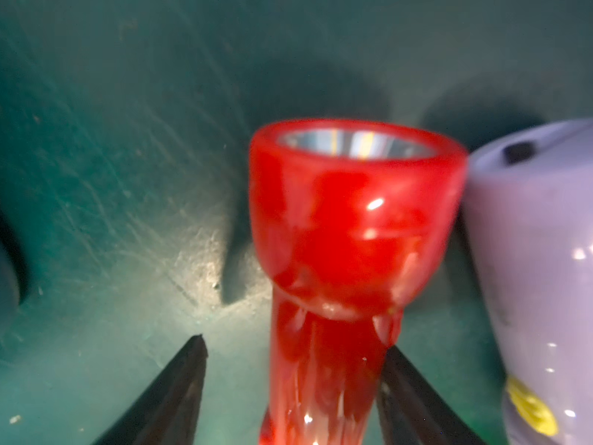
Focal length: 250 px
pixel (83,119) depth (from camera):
7.8 cm
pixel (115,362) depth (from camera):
12.4 cm
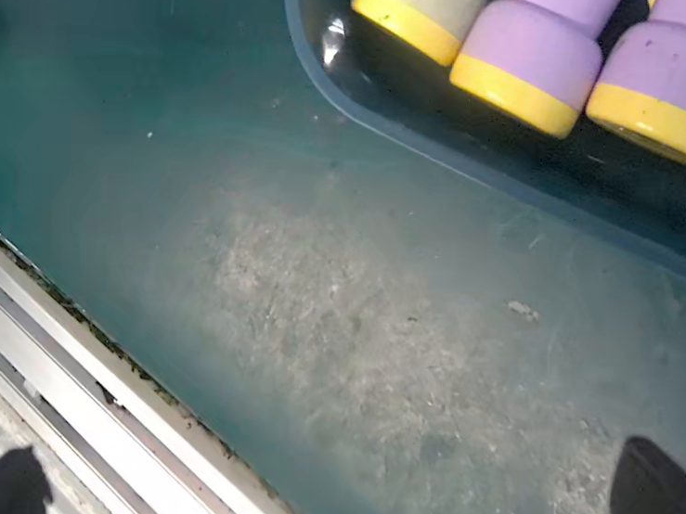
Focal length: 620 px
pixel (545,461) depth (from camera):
26.2 cm
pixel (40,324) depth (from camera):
34.7 cm
